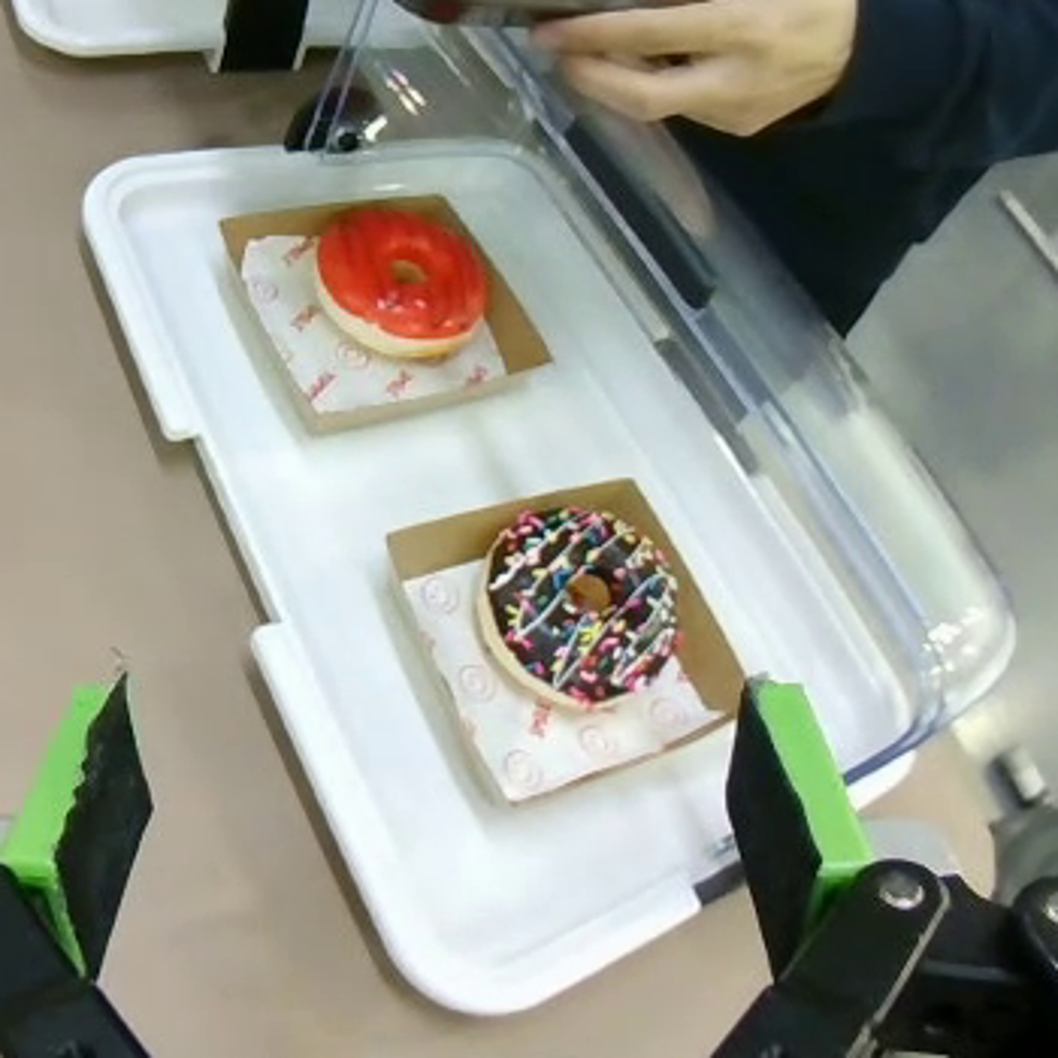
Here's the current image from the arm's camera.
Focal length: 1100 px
[request] To check whether a tray fits between them, you run a ruler from the sprinkled donut located at (581, 593) toward the red-glazed donut located at (400, 282). Which way in the picture does it point, right or left?
[reply] left
[request] Starting at the red-glazed donut located at (400, 282) in the picture, which horizontal direction leads away from the sprinkled donut located at (581, 593), right or left?
[reply] left
